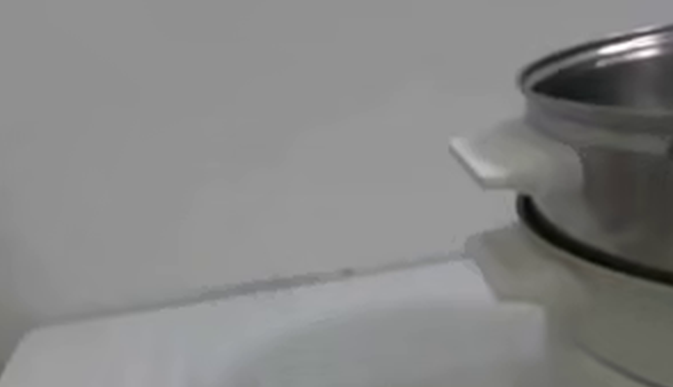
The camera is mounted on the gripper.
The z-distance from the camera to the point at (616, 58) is 519 mm.
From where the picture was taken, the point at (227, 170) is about 727 mm away.
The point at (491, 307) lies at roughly 669 mm from the camera.
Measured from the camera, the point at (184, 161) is 719 mm away.
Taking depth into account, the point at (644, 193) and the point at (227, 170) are 453 mm apart.
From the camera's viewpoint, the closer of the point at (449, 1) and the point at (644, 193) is the point at (644, 193).
